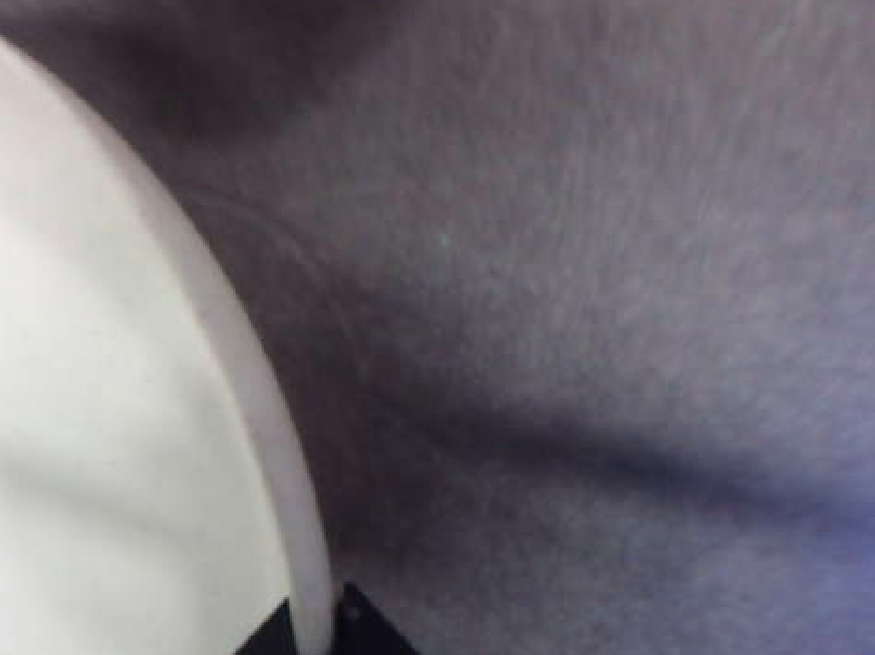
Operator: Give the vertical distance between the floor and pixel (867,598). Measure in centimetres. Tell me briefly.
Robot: Relative to the floor, the height of pixel (867,598) is 0.0 cm.
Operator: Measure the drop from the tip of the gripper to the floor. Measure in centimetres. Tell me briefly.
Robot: The fingertips are 5.7 cm off the floor.
